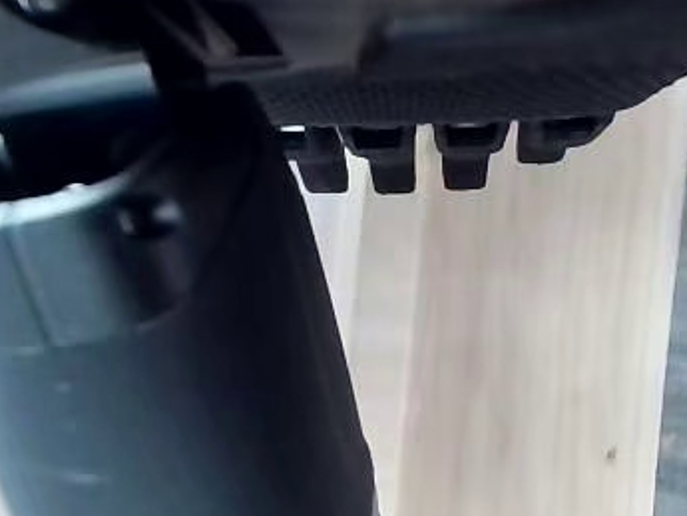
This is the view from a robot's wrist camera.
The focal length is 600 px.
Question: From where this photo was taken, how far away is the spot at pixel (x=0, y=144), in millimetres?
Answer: Approx. 54 mm

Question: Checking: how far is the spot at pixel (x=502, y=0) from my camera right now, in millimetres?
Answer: Approx. 50 mm

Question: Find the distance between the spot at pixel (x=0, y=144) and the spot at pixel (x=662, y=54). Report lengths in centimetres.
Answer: Approx. 6.4 cm

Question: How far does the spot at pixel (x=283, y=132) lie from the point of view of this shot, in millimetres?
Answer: Approx. 79 mm

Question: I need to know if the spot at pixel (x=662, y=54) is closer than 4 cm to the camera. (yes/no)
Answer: No

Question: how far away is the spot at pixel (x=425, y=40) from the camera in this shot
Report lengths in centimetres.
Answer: Approx. 5.6 cm

